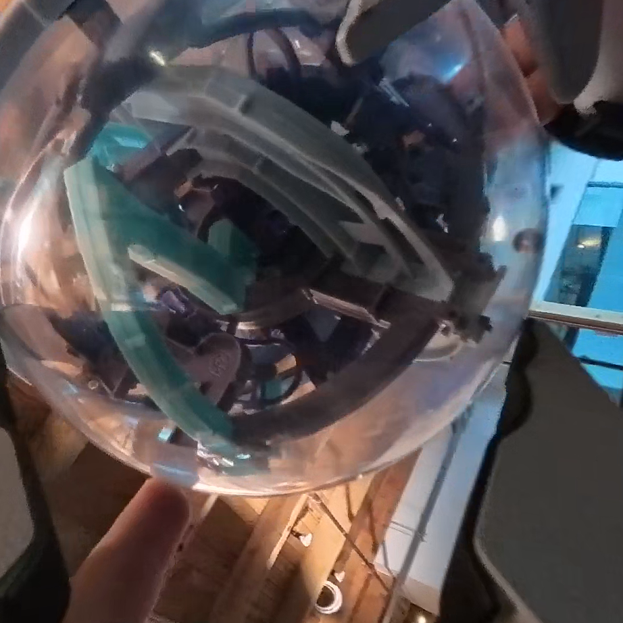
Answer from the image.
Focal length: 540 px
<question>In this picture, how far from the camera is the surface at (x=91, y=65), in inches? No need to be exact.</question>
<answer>4 in</answer>
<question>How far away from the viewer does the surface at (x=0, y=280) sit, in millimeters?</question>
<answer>117 mm</answer>
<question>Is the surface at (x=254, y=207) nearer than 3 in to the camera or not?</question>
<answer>no</answer>
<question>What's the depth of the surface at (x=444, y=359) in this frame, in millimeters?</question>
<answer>128 mm</answer>
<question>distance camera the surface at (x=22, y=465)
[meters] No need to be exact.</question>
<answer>0.08 m</answer>
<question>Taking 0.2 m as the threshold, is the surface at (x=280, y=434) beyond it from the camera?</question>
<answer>no</answer>
